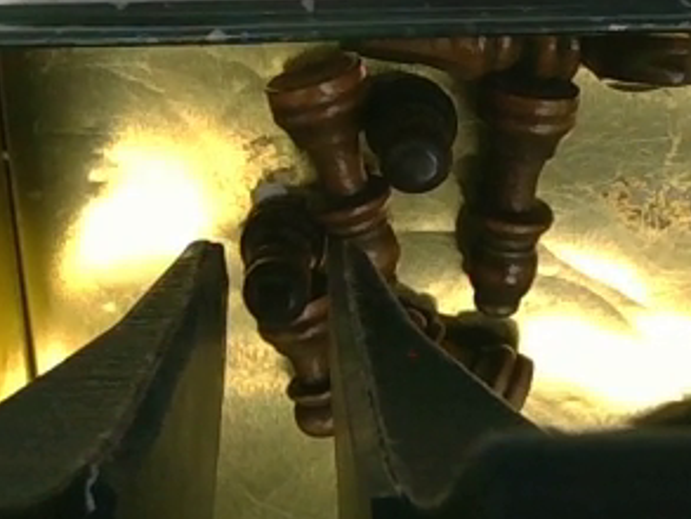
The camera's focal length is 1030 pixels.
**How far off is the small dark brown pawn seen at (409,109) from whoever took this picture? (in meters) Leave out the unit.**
0.17

